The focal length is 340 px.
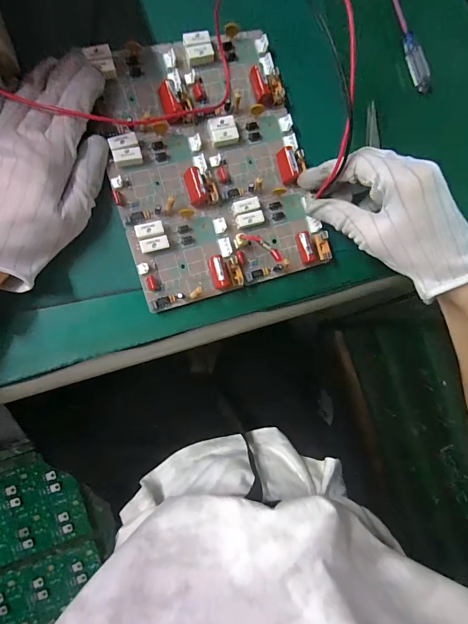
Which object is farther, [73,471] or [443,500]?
[443,500]

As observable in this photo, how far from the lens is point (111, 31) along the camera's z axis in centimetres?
28.9

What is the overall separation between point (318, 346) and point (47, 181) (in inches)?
35.36

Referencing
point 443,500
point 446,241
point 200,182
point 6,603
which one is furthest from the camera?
point 443,500

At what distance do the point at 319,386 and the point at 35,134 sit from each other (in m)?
0.955

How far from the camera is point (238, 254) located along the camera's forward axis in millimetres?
285

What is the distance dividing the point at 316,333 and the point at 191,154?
80.8 cm

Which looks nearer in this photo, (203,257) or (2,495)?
(203,257)

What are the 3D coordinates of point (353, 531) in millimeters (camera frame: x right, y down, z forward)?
(111, 204, 313)

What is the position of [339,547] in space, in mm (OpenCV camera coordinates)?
(88, 196, 279)

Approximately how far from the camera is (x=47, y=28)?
10.31 inches

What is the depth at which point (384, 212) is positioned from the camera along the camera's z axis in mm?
255

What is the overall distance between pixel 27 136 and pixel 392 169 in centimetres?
25.6

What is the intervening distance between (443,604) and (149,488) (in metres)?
0.314

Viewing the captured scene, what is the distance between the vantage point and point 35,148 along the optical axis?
229mm

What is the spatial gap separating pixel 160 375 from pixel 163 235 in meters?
0.611

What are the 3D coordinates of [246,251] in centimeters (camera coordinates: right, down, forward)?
(1.0, -5.2, 29.0)

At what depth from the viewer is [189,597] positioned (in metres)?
0.275

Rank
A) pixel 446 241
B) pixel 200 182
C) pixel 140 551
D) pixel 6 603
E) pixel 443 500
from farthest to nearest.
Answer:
pixel 443 500 → pixel 6 603 → pixel 140 551 → pixel 200 182 → pixel 446 241

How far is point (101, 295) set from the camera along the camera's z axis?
278 millimetres

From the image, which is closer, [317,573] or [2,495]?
[317,573]

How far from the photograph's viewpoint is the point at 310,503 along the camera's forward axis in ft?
1.020

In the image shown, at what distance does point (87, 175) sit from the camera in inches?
10.14
